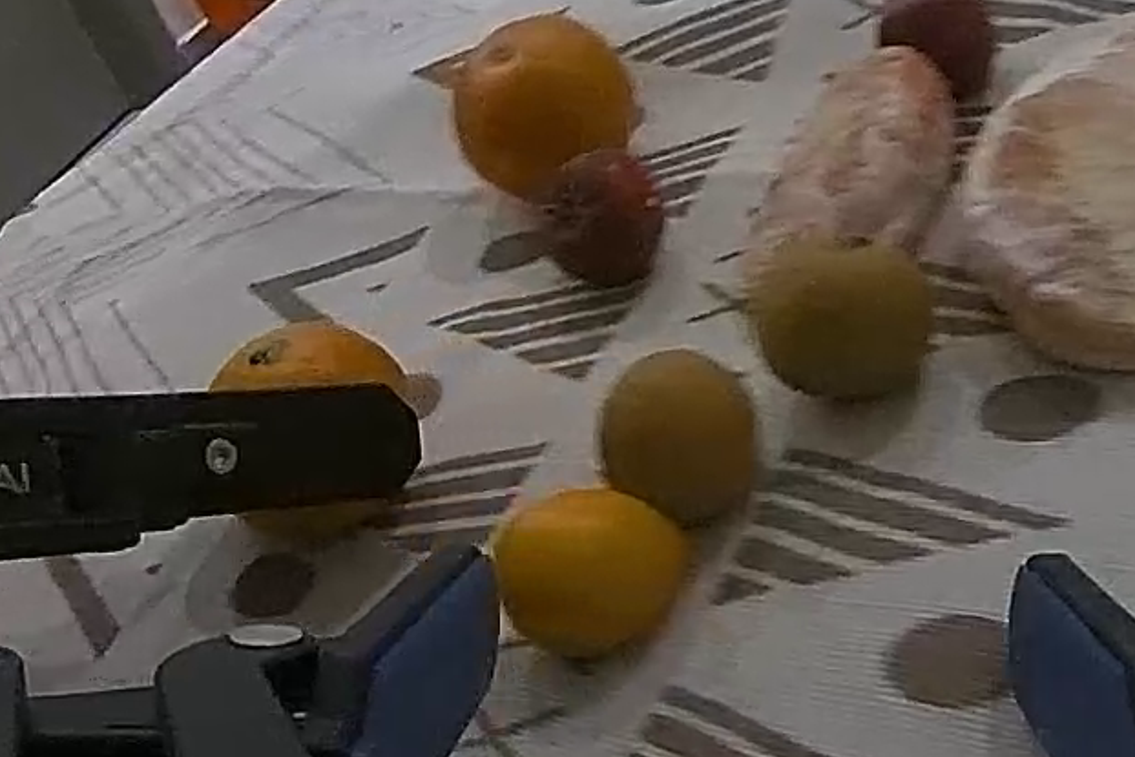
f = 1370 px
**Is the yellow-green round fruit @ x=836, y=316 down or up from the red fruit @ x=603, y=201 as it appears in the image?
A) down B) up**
A

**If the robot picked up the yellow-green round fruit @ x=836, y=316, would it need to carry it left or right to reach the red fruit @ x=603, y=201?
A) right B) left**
B

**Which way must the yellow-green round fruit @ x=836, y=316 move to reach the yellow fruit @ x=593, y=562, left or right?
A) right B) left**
B

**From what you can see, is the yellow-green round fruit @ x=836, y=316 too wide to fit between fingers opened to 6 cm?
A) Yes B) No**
B

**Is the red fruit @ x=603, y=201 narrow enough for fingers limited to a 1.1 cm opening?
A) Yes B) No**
B

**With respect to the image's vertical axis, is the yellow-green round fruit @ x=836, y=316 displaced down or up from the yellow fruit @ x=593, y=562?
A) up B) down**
A

